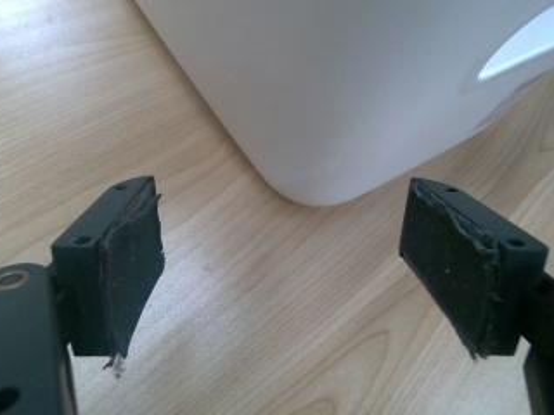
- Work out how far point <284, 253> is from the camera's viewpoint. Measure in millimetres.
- ~181 mm.
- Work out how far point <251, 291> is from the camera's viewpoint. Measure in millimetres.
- ~168 mm.
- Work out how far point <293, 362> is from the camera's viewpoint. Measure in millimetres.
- ~157 mm.
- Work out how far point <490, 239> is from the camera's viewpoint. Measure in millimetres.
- ~79 mm.
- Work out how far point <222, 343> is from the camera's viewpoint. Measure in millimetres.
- ~154 mm.
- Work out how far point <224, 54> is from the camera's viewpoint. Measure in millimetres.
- ~165 mm.
